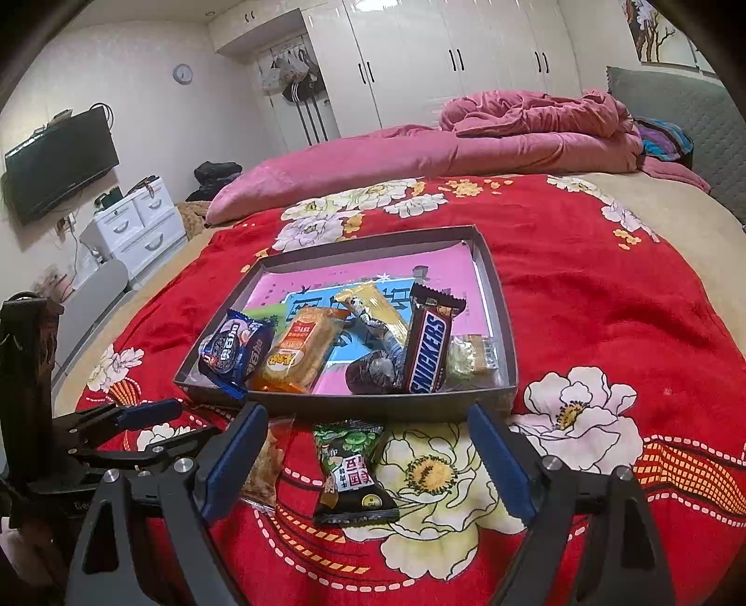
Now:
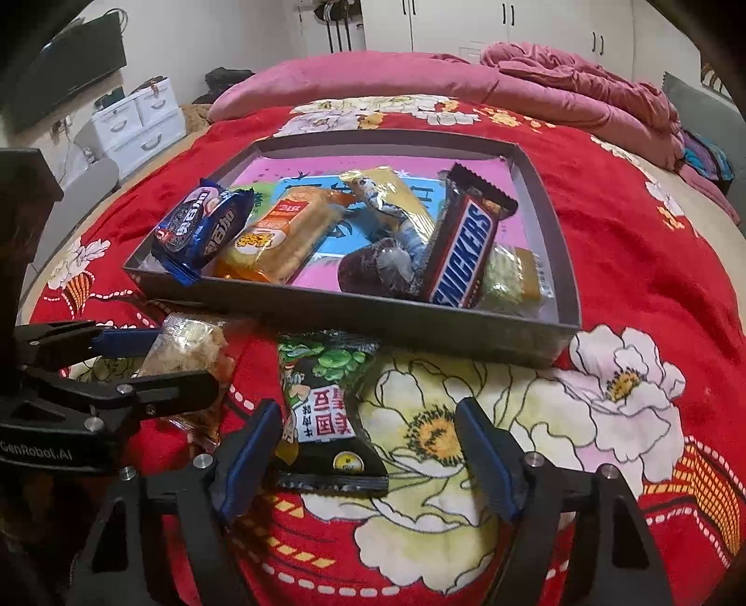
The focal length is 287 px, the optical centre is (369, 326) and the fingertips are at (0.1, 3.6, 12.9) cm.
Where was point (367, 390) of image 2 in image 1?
[377, 456]
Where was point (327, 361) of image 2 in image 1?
[351, 440]
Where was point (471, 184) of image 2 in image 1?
[428, 297]
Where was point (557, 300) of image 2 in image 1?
[507, 365]
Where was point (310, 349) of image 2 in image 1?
[337, 433]
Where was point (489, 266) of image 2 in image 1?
[448, 356]
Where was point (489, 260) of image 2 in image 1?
[448, 351]
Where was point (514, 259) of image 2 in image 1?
[466, 346]
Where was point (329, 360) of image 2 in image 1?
[352, 439]
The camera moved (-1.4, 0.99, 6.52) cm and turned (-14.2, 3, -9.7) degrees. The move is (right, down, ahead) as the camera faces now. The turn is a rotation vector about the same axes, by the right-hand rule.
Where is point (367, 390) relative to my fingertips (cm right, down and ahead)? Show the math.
In image 1: (377, 456)
Lens distortion: small
Without the rotation = (377, 456) rotated by (14.2, -3, 9.7) degrees = (347, 376)
Disparity in x = 347 - 367 = -20 px
Pixels from centre = 347 - 369 = -22 px
Depth = (focal length × move right - pixels from centre × move ahead) / disparity = (287 × (-1.4) - (-22) × 6.52) / (-20) = (-401.8 - (-143.44)) / (-20) = -258.36 / (-20) = 12.9 cm
Right of the camera = (x - centre x) × depth / focal length = (367 - 369) × 12.9 / 287 = -0.1 cm
Down from the camera = (y - centre y) × depth / focal length = (390 - 326) × 12.9 / 287 = 2.9 cm
Offset = (right, down, depth) - fingertips = (-0.1, 2.9, 12.9) - (0.1, 3.6, 12.9) = (-0.2, -0.7, 0.0) cm
Between the fingers? yes
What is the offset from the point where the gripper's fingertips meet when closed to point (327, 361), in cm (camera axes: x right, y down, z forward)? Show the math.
In image 1: (351, 440)
Lens distortion: small
Without the rotation = (351, 440) rotated by (14.2, -3, 9.7) degrees = (325, 359)
Disparity in x = 325 - 327 = -2 px, too small to triangulate
Depth ≈ 11.6 cm
Right of the camera = (x - centre x) × depth / focal length = (327 - 369) × 11.6 / 287 = -1.7 cm
Down from the camera = (y - centre y) × depth / focal length = (361 - 326) × 11.6 / 287 = 1.4 cm
Offset = (right, down, depth) - fingertips = (-1.7, 1.4, 11.6) - (0.1, 3.6, 12.9) = (-1.8, -2.2, -1.3) cm
Between the fingers? no
